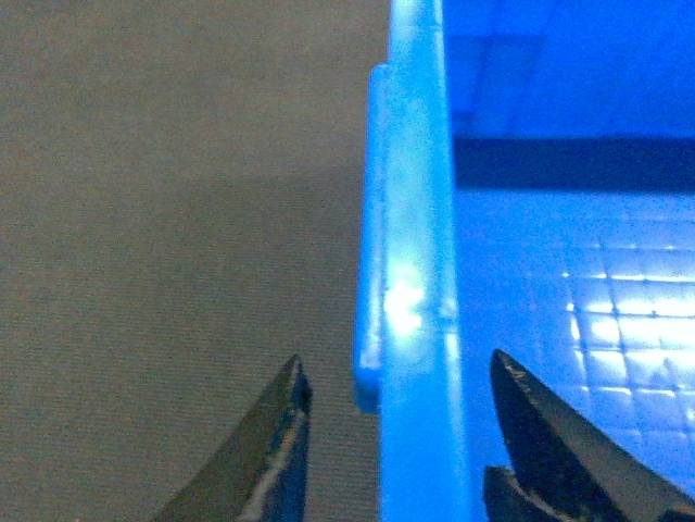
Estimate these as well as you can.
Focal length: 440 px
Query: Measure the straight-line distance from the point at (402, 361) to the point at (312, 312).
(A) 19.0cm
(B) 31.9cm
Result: A
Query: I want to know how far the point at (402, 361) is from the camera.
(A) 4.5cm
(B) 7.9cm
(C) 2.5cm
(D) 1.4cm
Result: B
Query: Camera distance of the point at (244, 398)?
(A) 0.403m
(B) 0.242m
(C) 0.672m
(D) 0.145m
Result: B
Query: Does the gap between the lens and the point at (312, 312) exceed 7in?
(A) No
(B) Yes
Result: B
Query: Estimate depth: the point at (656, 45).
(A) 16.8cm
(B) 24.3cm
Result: B
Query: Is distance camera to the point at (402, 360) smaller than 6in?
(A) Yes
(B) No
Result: A
